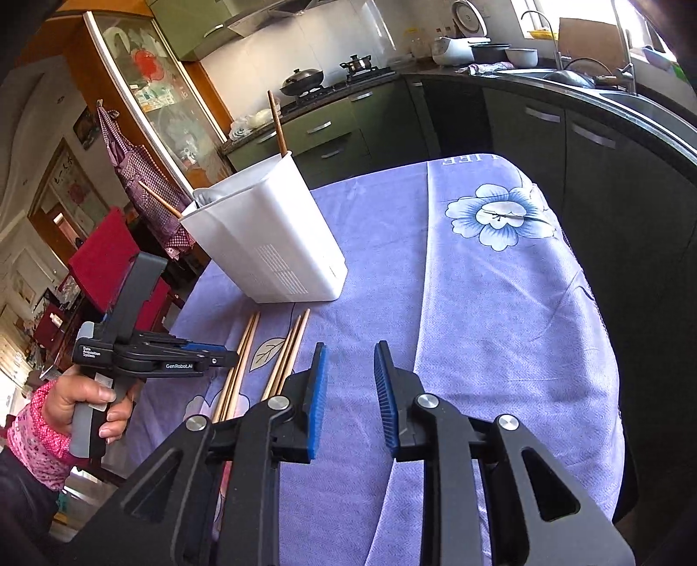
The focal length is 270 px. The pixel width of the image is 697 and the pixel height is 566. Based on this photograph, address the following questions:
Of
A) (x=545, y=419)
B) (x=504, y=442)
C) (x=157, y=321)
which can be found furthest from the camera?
(x=157, y=321)

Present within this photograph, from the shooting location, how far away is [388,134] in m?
1.55

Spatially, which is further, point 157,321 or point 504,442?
point 157,321

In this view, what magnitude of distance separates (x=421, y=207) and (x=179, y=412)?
43.3 centimetres

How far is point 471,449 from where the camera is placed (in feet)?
0.21

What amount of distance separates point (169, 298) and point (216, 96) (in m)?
1.63

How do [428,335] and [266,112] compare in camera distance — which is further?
[266,112]

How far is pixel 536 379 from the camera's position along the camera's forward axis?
16.0 centimetres

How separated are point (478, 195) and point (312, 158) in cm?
154.6

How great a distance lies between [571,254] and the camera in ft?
0.70

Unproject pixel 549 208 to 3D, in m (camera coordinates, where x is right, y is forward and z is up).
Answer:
(0.272, 0.274, 0.106)

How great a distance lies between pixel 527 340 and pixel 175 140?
1.63m

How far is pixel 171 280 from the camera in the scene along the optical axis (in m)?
2.25

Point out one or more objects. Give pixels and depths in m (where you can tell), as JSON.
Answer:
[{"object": "red chair", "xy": [105, 257]}, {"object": "holder", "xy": [270, 244], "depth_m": 0.243}, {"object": "sink", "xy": [644, 96]}]

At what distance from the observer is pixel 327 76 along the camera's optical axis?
5.379 feet

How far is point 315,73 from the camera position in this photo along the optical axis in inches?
54.22

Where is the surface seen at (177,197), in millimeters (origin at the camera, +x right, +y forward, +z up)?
(-858, 1111, 456)

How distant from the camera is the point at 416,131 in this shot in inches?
60.56
